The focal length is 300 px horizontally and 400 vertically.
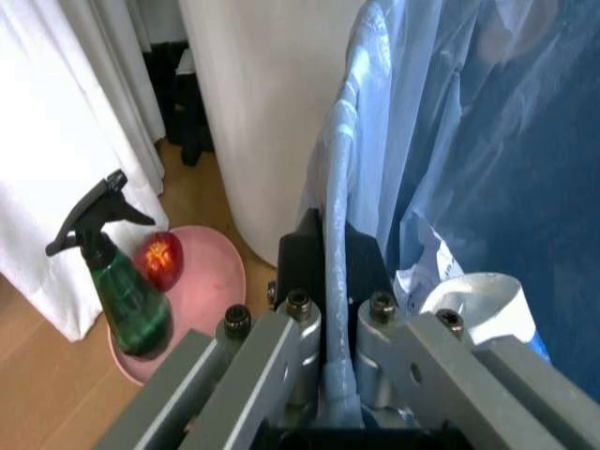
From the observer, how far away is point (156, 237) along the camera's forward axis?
0.45m

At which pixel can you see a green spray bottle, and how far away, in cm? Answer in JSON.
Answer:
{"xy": [117, 272], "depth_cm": 35.6}

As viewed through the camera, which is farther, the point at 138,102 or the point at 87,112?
the point at 138,102

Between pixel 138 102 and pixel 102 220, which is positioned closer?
pixel 102 220

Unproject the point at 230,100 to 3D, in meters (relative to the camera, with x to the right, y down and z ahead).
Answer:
(-0.079, -0.108, 0.348)

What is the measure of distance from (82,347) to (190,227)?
20.8 centimetres

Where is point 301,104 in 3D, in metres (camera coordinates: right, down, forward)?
(0.003, -0.094, 0.312)

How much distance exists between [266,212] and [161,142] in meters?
0.36

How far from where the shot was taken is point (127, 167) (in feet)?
1.39

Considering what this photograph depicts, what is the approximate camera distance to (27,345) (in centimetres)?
46.0

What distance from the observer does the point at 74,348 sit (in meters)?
0.46

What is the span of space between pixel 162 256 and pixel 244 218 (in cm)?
12.8

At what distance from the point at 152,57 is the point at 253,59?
18.99 inches

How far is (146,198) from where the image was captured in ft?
1.54

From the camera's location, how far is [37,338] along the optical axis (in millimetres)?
464

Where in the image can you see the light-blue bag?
(450, 141)

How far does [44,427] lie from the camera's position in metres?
0.41

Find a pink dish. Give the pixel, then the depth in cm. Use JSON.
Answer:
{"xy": [202, 282], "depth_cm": 49.8}

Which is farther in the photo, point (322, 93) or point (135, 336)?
point (135, 336)

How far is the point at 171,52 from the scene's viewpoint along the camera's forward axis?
674 millimetres
